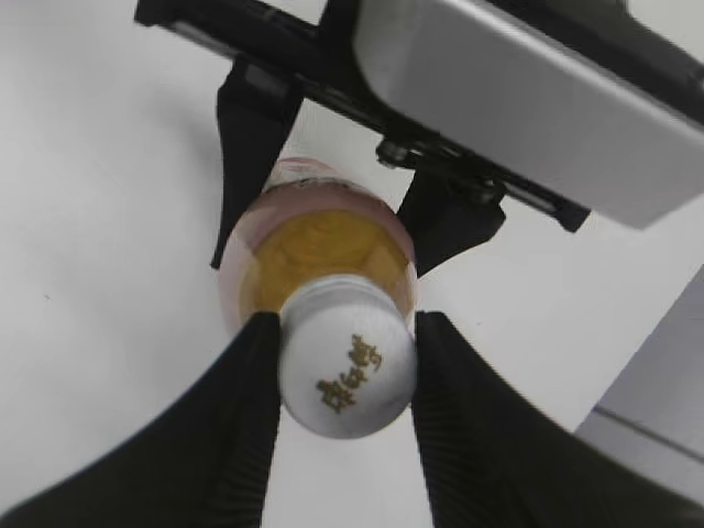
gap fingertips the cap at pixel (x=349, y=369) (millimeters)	17
